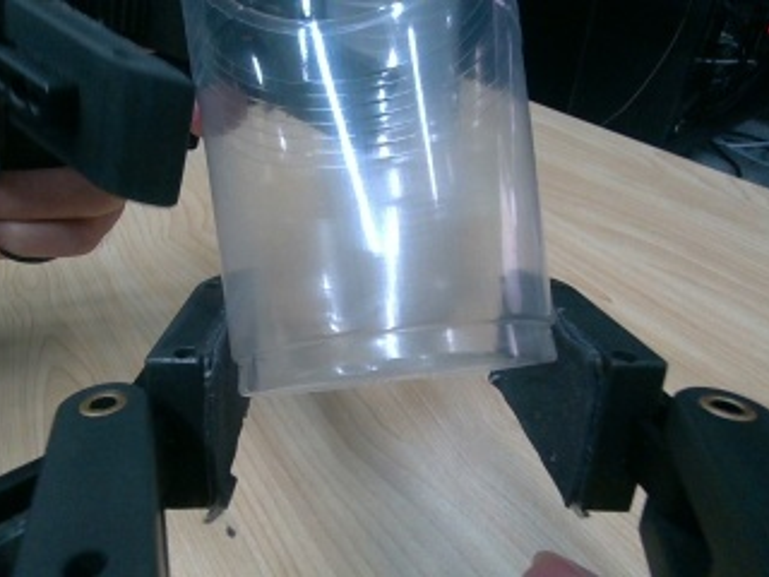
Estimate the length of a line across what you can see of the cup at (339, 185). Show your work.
Actual span ≈ 4.9 cm
Edge pixels: (214, 200), (531, 163)
Apparent span = √((531 − 214)² + (200 − 163)²) = 319 px
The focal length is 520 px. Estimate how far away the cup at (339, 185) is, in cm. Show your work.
Depth = focal length × actual span ÷ apparent span = 520 × 4.9 ÷ 319 = 8.0 cm
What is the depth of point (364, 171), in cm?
7.4
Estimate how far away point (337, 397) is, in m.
0.255
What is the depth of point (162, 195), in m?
0.086
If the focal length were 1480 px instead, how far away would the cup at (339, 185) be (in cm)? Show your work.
Depth = focal length × actual span ÷ apparent span = 1480 × 4.9 ÷ 319 = 22.7 cm
